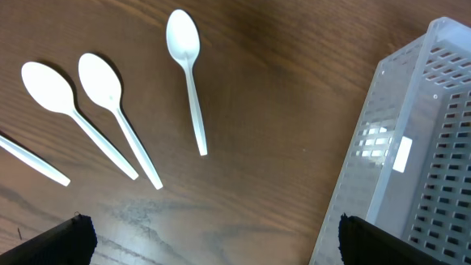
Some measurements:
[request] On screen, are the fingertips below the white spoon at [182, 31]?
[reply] yes
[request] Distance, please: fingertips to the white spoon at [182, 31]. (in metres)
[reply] roughly 0.263 m
